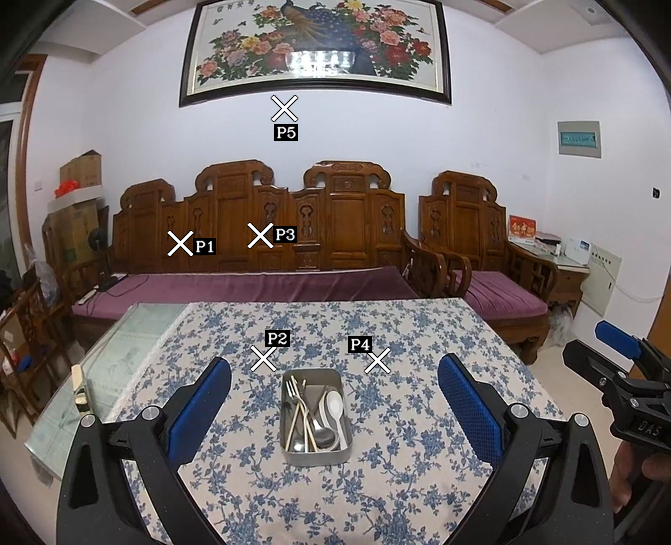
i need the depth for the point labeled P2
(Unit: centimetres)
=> I'd say 63.8 centimeters.
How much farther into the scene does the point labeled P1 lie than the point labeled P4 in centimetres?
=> 82.0 centimeters behind.
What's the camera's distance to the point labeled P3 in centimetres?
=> 148.8 centimeters from the camera.
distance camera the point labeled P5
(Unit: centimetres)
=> Depth: 128.9 centimeters.
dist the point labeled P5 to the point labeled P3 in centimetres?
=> Looks like 81.7 centimeters.
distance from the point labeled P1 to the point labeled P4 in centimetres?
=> About 147.0 centimeters.
